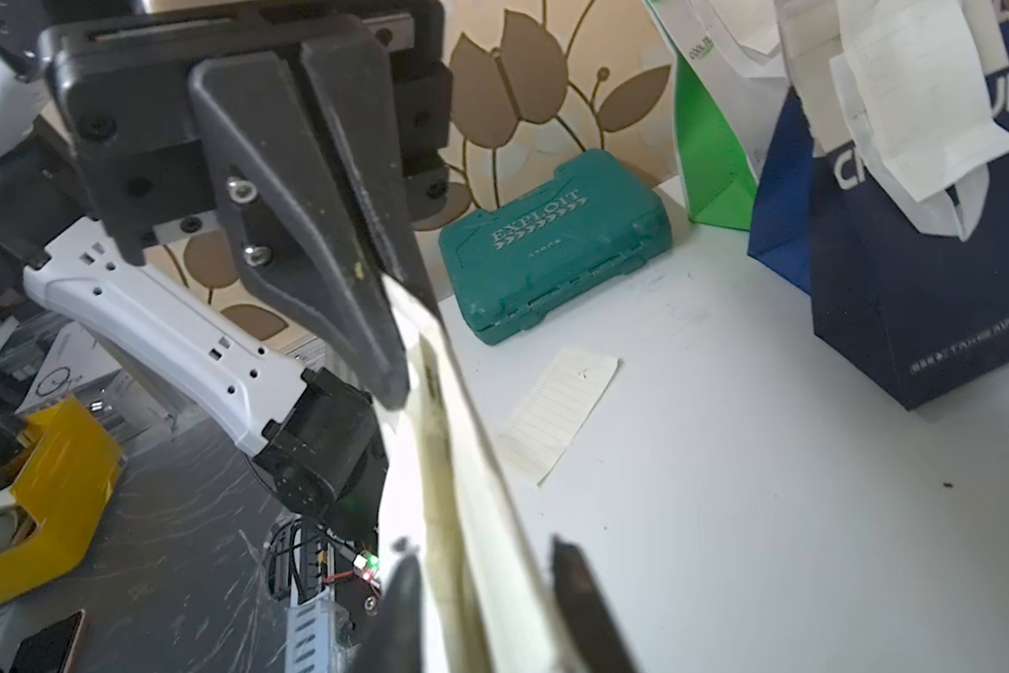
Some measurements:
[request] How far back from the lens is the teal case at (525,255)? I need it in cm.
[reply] 65.4
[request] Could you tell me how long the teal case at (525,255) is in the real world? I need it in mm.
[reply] 237
